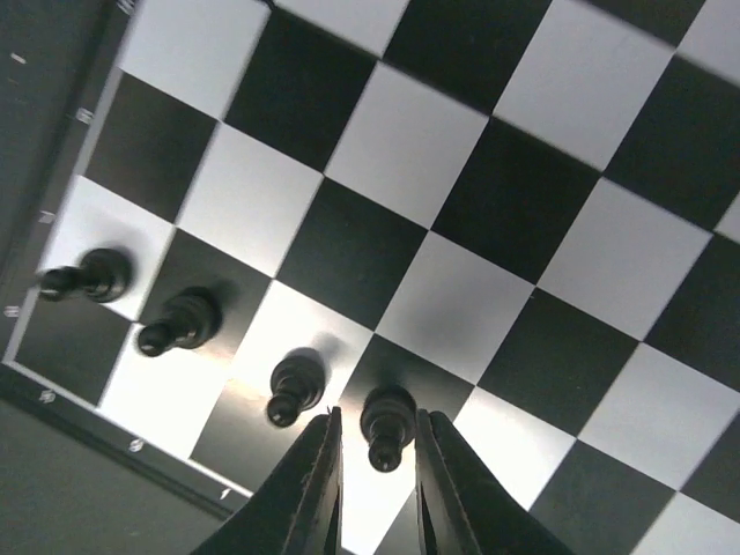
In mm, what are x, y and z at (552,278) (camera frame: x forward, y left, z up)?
(118, -49, 0)

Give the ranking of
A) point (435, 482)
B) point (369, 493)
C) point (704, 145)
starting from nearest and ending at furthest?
point (435, 482) → point (704, 145) → point (369, 493)

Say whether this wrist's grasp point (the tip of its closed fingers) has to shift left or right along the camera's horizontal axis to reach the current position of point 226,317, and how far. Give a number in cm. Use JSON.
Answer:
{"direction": "left", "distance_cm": 4.2}

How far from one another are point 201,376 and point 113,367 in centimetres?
2.8

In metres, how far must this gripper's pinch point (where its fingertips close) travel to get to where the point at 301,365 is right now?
0.04

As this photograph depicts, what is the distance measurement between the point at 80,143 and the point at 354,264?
85 millimetres

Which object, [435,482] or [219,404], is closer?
[435,482]

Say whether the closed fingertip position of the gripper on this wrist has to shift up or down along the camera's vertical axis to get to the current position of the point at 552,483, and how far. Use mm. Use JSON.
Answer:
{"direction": "down", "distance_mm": 24}

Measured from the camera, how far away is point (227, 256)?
0.13m

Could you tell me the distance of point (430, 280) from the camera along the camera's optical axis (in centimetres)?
12.1

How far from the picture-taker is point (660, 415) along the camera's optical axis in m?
0.12

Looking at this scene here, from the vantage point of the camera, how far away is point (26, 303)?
135 mm

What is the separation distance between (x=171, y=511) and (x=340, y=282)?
0.354ft

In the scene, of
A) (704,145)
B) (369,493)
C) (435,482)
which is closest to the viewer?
(435,482)

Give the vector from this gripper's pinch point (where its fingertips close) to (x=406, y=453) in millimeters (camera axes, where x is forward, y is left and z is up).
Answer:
(34, -9, -17)

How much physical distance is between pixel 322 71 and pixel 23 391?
0.435ft

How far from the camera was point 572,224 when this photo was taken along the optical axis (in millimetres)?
115

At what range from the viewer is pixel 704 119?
0.11 m

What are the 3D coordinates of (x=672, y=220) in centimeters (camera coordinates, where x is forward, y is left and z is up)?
(11.3, -7.7, 1.5)

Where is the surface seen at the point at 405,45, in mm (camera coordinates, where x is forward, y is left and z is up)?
(113, -10, 59)

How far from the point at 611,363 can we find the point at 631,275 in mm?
24

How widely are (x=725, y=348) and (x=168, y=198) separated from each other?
154 mm

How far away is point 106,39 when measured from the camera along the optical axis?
0.12m

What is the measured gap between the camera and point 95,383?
13.7 centimetres

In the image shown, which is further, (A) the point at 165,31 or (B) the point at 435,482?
(A) the point at 165,31

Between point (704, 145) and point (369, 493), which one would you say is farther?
point (369, 493)

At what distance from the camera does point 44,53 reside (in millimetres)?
139
